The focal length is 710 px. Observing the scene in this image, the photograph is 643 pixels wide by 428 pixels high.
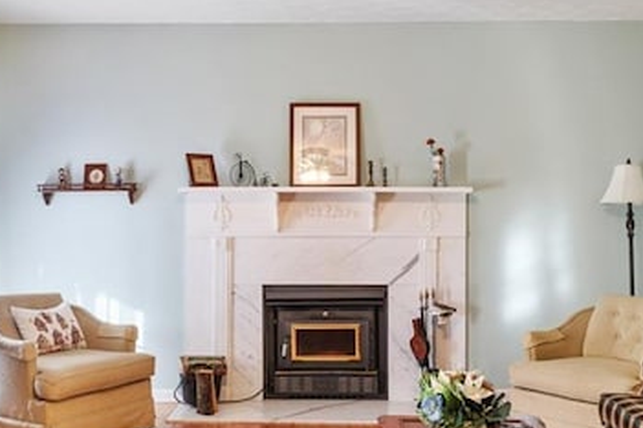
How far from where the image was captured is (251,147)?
512 cm

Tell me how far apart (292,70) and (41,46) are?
1.83 m

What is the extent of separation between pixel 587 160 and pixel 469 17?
1.32m

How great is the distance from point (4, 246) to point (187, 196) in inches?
54.7

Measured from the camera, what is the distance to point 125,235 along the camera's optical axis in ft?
16.8

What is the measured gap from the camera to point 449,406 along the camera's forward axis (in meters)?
2.35

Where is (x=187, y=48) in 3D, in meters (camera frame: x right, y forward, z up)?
(-0.96, 5.12, 1.20)

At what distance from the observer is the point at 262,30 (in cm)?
511

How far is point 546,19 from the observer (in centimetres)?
499

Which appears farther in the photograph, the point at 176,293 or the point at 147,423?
the point at 176,293

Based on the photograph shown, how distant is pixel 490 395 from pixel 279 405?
274 cm

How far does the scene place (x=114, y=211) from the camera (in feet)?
16.8

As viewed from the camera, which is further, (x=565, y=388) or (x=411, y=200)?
(x=411, y=200)

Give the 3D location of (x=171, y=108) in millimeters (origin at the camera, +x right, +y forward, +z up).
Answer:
(-1084, 5120, 760)

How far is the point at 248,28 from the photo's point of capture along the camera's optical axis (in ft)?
16.8

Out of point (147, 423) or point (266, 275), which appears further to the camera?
point (266, 275)

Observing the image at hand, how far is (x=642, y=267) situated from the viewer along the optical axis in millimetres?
5051

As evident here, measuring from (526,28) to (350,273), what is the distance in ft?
7.08

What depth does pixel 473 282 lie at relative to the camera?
5.07 meters

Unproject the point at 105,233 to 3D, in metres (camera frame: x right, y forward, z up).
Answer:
(-1.56, 5.13, -0.14)

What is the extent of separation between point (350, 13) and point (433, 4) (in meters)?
0.57
